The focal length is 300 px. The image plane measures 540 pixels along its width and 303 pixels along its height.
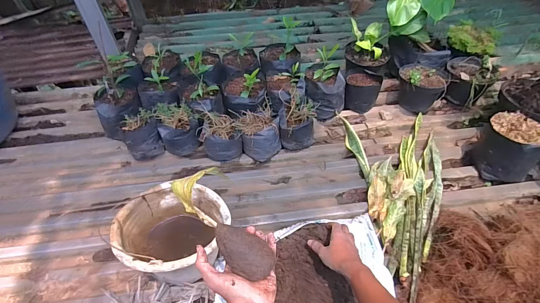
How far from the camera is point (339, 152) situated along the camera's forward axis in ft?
3.37

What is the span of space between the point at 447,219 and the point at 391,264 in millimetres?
179

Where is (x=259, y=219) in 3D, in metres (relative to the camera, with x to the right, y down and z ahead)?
(-0.029, 0.193, 0.843)

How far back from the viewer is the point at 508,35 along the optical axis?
4.791 feet

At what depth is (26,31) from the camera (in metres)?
1.58

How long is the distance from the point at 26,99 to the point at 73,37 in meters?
0.49

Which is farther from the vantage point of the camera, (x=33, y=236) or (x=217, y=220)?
(x=33, y=236)

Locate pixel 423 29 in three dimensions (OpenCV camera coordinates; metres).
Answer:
(0.539, -0.429, 1.050)

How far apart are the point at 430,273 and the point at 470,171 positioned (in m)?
0.41

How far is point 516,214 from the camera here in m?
0.72

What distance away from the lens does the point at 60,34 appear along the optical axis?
156.5 cm

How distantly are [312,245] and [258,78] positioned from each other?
0.61 m

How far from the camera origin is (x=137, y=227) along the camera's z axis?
0.72 m

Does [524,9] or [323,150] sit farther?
[524,9]

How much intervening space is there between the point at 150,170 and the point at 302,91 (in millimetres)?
582

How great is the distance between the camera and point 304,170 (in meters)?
0.96

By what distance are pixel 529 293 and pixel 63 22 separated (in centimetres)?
213.2

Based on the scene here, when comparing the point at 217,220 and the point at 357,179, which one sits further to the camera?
the point at 357,179

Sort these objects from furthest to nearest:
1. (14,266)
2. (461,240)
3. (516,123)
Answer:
(516,123), (14,266), (461,240)

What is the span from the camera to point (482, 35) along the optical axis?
3.674ft

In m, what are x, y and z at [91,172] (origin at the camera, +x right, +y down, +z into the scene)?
(-0.586, 0.068, 0.977)

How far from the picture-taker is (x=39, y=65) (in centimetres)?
141.5

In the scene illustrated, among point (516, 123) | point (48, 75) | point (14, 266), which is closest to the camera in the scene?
point (14, 266)
